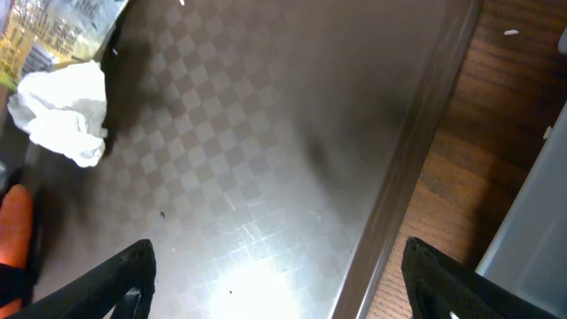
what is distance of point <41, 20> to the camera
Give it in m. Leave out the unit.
0.185

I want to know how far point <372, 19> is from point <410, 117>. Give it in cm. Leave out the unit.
6.3

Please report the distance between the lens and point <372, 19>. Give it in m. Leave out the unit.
0.171

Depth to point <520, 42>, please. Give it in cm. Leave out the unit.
15.2

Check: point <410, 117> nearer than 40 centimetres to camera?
Yes

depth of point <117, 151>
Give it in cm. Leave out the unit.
21.6

